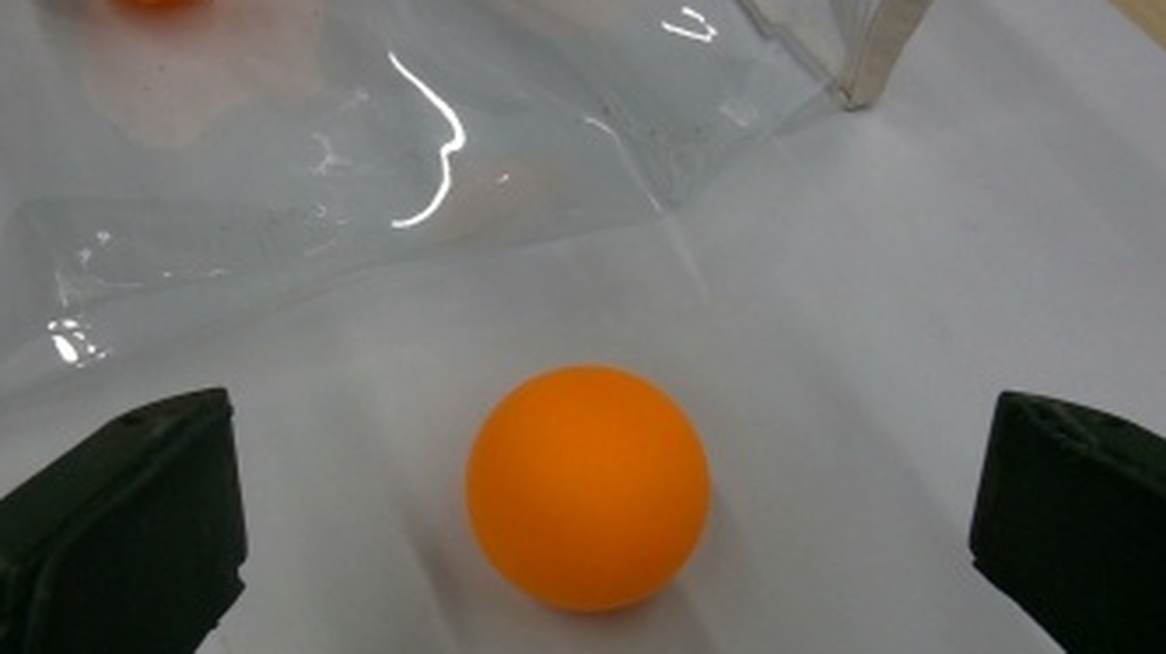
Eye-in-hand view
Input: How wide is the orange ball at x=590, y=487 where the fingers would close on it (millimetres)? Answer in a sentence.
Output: The width across the orange ball at x=590, y=487 works out to 38 millimetres.
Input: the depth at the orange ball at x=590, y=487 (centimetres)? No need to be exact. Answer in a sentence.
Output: Looking through the camera, the orange ball at x=590, y=487 is about 11 centimetres away.
